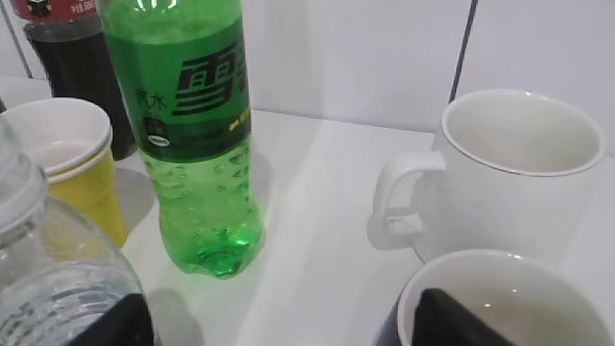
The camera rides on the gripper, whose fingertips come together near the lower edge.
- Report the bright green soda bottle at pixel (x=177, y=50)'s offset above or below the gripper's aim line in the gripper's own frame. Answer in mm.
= 54 up
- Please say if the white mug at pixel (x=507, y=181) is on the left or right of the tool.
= right
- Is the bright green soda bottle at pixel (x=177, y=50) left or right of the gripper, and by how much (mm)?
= 40 left
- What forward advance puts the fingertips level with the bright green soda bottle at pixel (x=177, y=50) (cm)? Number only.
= 11.0
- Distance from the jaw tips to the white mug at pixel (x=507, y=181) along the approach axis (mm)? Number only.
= 123
